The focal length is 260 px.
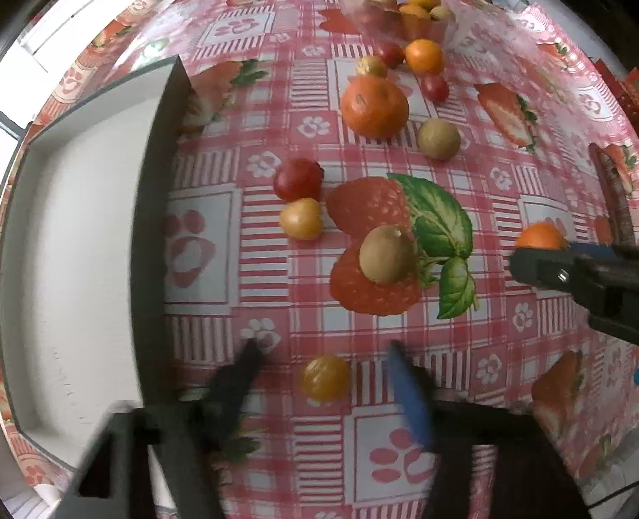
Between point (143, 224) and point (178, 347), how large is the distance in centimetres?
6.8

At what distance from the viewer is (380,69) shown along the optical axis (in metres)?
0.145

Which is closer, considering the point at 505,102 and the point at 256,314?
the point at 256,314

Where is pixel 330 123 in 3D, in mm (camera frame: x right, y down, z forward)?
(7, -88, 152)

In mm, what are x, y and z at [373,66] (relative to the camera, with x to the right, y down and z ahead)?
(37, -137, 143)

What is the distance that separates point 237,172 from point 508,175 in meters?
0.187

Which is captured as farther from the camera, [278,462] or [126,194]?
[126,194]

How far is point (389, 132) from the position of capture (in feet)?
0.431

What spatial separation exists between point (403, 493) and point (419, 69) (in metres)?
0.297

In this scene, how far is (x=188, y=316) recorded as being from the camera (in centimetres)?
12.6

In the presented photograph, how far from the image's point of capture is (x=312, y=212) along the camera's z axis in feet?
0.395

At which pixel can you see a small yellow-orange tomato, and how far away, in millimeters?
[325, 377], 107 millimeters

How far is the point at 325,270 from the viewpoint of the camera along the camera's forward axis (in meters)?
0.132

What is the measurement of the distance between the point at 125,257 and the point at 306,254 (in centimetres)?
11.5

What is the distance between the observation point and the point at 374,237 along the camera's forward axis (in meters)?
0.116

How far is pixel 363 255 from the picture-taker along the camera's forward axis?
11.8cm

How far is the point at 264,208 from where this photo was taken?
0.455 ft

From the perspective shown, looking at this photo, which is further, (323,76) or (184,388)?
(323,76)
